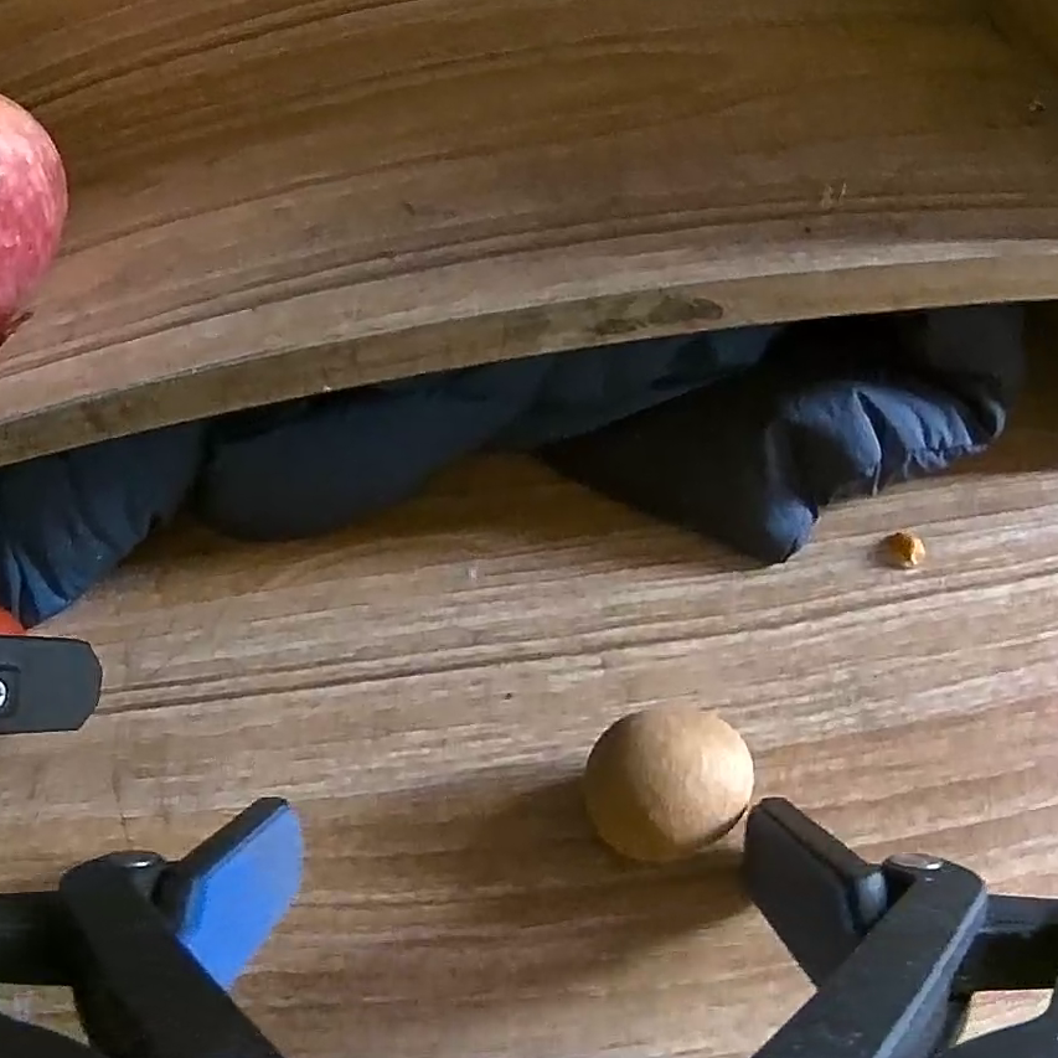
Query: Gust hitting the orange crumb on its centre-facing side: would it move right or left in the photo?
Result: right
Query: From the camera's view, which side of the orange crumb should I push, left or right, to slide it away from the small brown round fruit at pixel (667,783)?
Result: left
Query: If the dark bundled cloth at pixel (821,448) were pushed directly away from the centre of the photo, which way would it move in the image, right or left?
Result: right
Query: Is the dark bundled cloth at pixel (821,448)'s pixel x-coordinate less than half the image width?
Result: no
